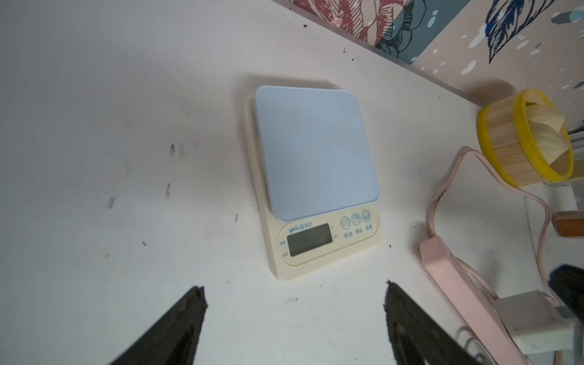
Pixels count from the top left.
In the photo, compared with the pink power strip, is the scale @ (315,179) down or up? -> Up
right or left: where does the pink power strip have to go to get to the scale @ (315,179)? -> Left
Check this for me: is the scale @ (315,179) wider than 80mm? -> Yes
